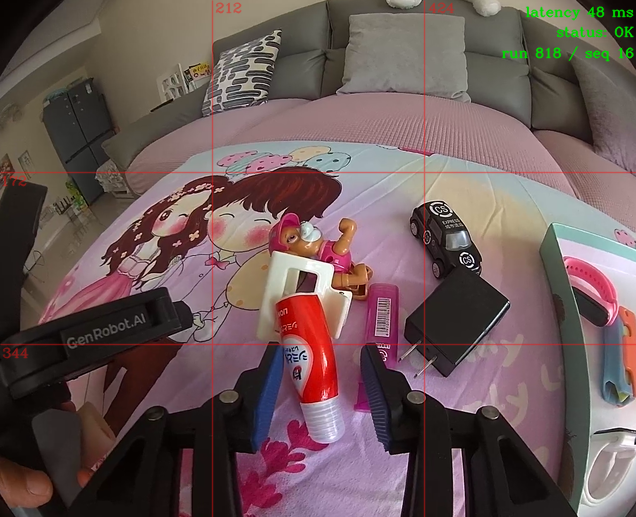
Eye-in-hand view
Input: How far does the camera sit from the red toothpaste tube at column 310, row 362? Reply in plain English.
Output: From where the picture was taken, the red toothpaste tube at column 310, row 362 is about 10.7 cm away.
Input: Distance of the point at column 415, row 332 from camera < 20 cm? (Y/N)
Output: Y
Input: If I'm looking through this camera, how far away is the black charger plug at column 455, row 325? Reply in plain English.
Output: As far as I can tell, the black charger plug at column 455, row 325 is 11.2 cm from the camera.
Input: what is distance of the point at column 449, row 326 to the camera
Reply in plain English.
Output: Looking through the camera, the point at column 449, row 326 is about 11.3 cm away.
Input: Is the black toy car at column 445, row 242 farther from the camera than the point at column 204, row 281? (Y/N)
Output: N
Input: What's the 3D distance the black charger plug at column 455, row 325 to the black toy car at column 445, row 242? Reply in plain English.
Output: In the real scene, the black charger plug at column 455, row 325 and the black toy car at column 445, row 242 are separated by 6.4 cm, point to point.
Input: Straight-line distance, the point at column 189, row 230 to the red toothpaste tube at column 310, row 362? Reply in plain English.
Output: Straight-line distance, the point at column 189, row 230 to the red toothpaste tube at column 310, row 362: 21.8 cm.
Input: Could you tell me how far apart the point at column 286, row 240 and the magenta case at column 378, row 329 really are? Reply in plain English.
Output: The Euclidean distance from the point at column 286, row 240 to the magenta case at column 378, row 329 measures 8.5 cm.
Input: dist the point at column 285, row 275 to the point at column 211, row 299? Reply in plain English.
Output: Between the point at column 285, row 275 and the point at column 211, row 299, the distance is 8.8 cm.
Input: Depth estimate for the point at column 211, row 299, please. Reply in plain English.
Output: In this image, the depth of the point at column 211, row 299 is roughly 18.6 cm.
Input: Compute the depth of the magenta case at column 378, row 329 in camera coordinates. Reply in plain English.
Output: Measured from the camera, the magenta case at column 378, row 329 is 13.5 cm away.
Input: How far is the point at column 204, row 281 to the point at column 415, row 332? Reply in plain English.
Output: The distance separating the point at column 204, row 281 and the point at column 415, row 332 is roughly 17.0 cm.
